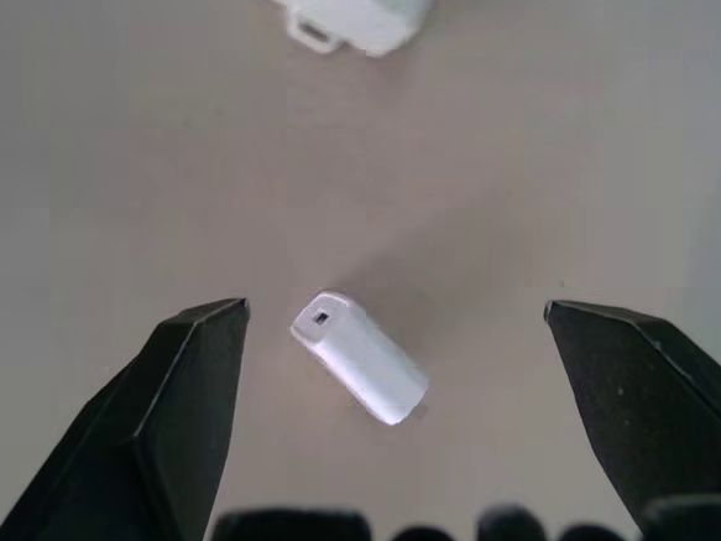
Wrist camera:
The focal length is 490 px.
The spot at pixel (x=188, y=362) and the spot at pixel (x=376, y=399): distance?
a: 11.7cm
b: 5.6cm
c: 8.1cm
d: 3.9cm
a
quick q: the spot at pixel (x=696, y=353) farther from cam than the spot at pixel (x=558, y=333)?
a: No
b: Yes
a
the spot at pixel (x=202, y=363) further than 4.6cm from cam
a: No
b: Yes
b
Please tell me the depth of the spot at pixel (x=376, y=399) as seen from the camera.
a: 17.8cm
b: 25.8cm
a
Compare the depth of the spot at pixel (x=580, y=394) and the spot at pixel (x=188, y=362). Which is farther?
a: the spot at pixel (x=188, y=362)
b: the spot at pixel (x=580, y=394)
b
Camera-to-spot at pixel (x=642, y=461) range?
a: 12.5cm
b: 4.3cm
c: 7.3cm
c
I need the actual distance from the spot at pixel (x=696, y=353) to the spot at pixel (x=558, y=333), not the on-screen one.
a: 3.1cm
b: 1.7cm
a
